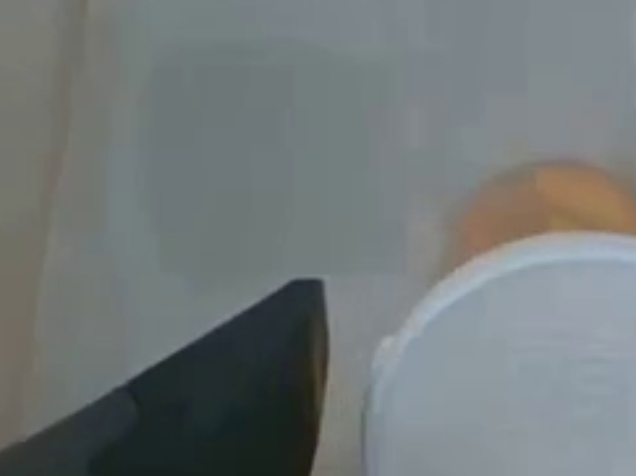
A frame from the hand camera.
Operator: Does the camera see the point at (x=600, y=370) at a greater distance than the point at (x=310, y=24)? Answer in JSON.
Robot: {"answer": false}
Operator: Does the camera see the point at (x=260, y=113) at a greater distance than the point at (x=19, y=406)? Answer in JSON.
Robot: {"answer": false}
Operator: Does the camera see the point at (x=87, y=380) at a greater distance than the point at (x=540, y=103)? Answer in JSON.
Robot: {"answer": true}
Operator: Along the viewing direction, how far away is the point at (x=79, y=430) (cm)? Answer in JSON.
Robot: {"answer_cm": 7}
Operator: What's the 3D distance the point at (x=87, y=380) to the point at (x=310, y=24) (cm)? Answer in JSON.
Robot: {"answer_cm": 8}
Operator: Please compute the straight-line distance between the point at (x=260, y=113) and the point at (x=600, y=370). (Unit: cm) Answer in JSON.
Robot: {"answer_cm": 8}
